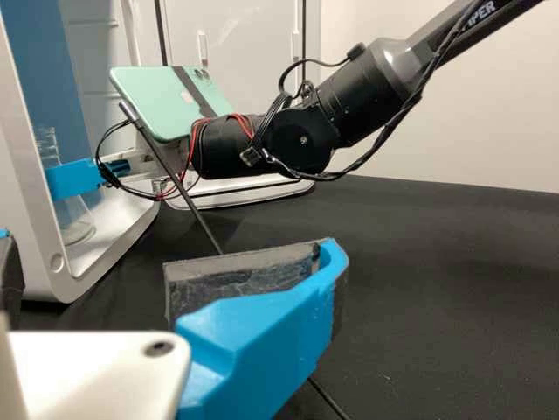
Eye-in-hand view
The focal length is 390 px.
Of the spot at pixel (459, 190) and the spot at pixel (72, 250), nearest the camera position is the spot at pixel (72, 250).
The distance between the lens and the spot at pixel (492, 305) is 16 inches.
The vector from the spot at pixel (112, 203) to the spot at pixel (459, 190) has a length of 23 inches.
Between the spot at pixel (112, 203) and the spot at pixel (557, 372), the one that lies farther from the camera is the spot at pixel (112, 203).
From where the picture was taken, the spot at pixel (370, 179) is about 30 inches away.
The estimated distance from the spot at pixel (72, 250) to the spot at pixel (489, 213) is 23 inches.
